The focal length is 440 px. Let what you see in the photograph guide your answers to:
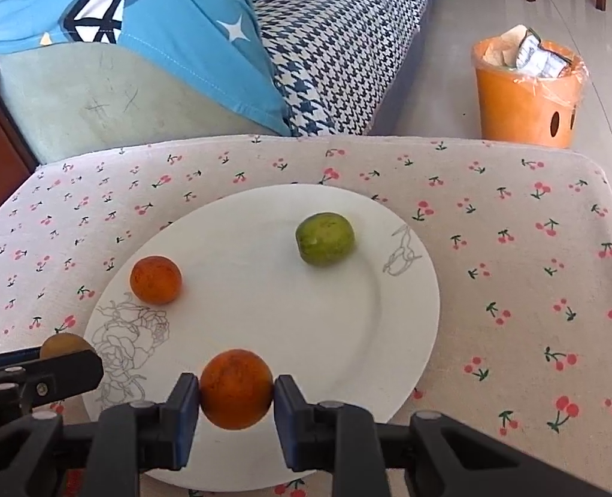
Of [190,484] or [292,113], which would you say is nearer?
[190,484]

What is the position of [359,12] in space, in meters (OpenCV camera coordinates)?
(0.099, -0.380, 0.648)

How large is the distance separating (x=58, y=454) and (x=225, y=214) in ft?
0.80

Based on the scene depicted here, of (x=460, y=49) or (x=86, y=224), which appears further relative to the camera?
(x=460, y=49)

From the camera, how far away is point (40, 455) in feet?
0.20

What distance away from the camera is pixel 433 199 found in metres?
0.29

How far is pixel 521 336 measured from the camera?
8.04 inches

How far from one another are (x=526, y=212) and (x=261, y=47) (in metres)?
0.25

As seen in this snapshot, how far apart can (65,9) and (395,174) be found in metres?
0.31

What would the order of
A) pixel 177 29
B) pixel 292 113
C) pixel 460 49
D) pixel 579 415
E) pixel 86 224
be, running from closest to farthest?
1. pixel 579 415
2. pixel 177 29
3. pixel 86 224
4. pixel 292 113
5. pixel 460 49

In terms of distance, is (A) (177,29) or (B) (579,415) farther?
(A) (177,29)

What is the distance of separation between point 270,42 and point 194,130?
124 mm

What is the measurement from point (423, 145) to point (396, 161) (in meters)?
0.03

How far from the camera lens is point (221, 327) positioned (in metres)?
0.24

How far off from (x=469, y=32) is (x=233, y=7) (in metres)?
1.33

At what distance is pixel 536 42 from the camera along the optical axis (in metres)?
0.58

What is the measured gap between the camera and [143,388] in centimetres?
21.9

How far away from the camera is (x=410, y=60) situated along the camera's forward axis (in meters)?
0.99

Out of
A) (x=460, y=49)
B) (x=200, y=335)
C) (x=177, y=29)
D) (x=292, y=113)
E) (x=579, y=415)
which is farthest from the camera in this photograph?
(x=460, y=49)

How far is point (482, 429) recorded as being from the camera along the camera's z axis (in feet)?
0.58

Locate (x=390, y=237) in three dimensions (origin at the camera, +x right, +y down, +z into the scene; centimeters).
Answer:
(4.9, -0.7, 25.3)

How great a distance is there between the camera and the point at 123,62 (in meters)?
0.35

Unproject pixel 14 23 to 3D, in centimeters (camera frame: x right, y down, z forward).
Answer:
(-27.8, -23.6, 33.5)
